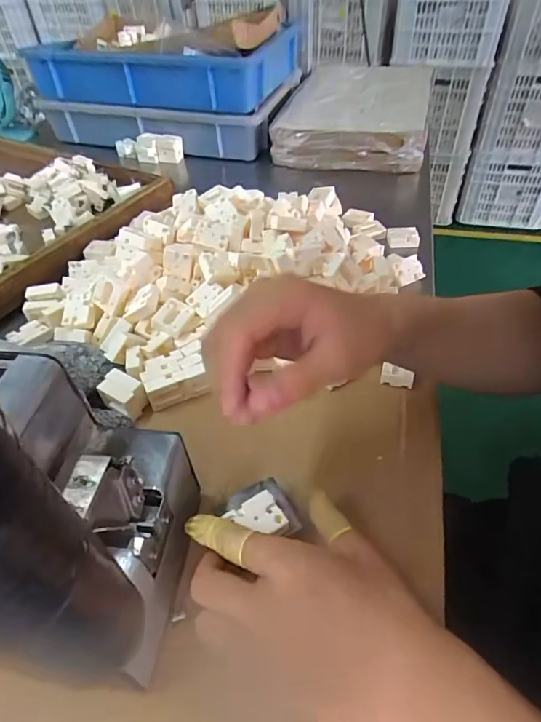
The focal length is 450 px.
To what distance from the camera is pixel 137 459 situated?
27.3cm

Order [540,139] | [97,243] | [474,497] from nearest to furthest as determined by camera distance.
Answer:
[474,497] < [97,243] < [540,139]

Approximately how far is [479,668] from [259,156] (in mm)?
781

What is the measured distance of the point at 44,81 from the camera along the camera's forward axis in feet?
2.583

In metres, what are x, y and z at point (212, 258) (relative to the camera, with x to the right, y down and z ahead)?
(-0.057, -0.102, 0.443)

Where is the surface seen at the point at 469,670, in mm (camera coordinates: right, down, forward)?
(88, 136, 197)

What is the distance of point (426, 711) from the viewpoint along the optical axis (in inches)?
7.58

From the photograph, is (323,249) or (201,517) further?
(323,249)

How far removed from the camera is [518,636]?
0.454 metres

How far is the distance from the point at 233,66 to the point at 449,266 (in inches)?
62.86

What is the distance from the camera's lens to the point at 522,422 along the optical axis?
47.7cm

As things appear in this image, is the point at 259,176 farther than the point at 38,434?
Yes

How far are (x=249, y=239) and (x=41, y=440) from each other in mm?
291

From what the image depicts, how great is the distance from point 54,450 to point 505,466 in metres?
0.451

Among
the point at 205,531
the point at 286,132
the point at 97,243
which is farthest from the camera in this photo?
the point at 286,132

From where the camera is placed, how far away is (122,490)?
24.7cm

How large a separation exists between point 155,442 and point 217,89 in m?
0.657

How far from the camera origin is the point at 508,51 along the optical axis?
4.880 ft

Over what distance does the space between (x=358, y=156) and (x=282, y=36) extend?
0.781 ft

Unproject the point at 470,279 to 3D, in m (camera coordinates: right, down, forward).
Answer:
(0.908, -0.367, 2.031)

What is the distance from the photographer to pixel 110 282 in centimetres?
43.1

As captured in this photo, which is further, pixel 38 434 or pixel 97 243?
pixel 97 243

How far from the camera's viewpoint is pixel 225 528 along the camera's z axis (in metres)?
0.257
